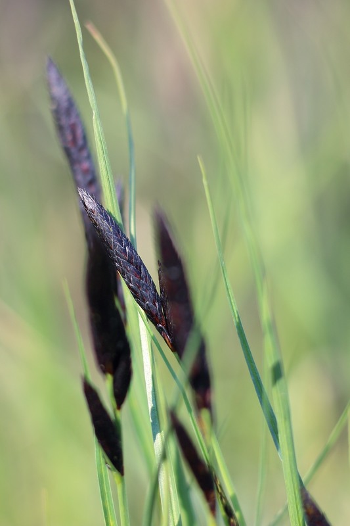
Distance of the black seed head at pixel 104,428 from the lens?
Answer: about 129 millimetres
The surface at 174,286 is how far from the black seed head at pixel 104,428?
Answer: about 24 millimetres
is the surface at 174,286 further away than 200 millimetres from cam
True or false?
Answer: false
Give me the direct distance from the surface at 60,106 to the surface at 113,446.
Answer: about 56 millimetres
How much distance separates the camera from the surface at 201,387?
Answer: about 136 millimetres
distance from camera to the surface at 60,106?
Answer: about 146 millimetres
